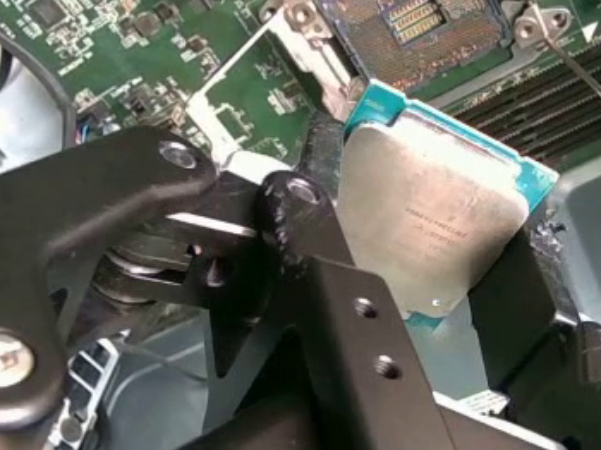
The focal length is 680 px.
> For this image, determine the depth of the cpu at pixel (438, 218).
approx. 14.2 centimeters
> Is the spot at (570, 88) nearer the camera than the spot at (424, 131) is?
nope
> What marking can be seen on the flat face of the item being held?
It has a few lines of small, faint printed text that are too blurry to read.
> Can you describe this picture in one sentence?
A black robotic gripper holds a computer processor above a green circuit board with an open socket.
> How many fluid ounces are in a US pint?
16 fluid ounces
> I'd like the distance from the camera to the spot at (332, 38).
approx. 26.2 centimeters
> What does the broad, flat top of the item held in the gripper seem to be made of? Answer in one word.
Metal
